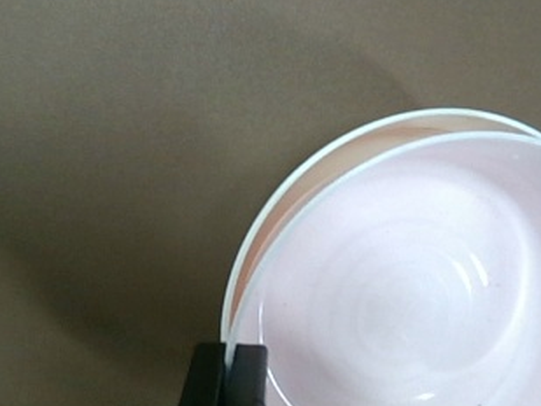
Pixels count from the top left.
Determine whether the spot at (x=480, y=153) is positioned at a distance of less than 30 cm from the camera. Format: JSON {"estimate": true}
Could you estimate how far the spot at (x=0, y=55) is from the camera? (in cm) Format: JSON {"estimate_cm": 19.6}
Distance of the spot at (x=142, y=340) from the lens? (in cm) Format: JSON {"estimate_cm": 22.3}
